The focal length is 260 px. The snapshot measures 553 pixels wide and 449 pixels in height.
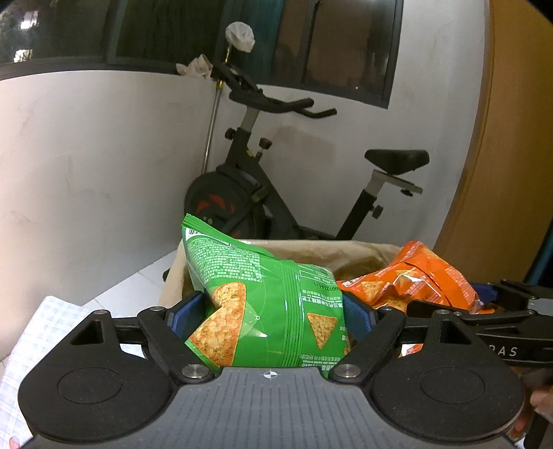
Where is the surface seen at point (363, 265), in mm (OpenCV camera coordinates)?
(114, 40, 308)

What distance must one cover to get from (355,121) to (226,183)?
2.146 feet

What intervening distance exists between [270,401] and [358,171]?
121.0 centimetres

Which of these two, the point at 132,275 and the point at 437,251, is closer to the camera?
the point at 437,251

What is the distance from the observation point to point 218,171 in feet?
3.741

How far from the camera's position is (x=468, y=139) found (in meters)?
0.832

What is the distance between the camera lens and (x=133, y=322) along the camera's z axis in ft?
0.281

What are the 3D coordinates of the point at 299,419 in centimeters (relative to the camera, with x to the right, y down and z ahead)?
(0.6, 3.9, 4.4)

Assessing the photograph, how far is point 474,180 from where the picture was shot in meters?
0.465

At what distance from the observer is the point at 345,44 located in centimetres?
103.4

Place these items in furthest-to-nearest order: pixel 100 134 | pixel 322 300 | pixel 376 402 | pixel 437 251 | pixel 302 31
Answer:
1. pixel 302 31
2. pixel 100 134
3. pixel 437 251
4. pixel 322 300
5. pixel 376 402

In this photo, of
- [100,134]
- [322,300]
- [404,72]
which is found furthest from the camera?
[404,72]

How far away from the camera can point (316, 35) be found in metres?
1.101

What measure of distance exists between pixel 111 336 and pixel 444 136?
1245 millimetres

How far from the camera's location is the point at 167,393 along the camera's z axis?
0.162ft

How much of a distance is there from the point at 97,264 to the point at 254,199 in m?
0.771

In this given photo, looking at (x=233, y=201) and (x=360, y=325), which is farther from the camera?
(x=233, y=201)

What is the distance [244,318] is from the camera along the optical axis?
0.109 metres

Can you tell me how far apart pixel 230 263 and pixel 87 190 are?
39.35 inches

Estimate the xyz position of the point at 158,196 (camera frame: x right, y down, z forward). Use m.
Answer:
(-0.561, -0.185, 1.197)

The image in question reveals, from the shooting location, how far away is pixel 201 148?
1369 millimetres

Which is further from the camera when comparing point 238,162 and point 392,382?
point 238,162

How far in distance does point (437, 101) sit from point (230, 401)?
1.258 metres
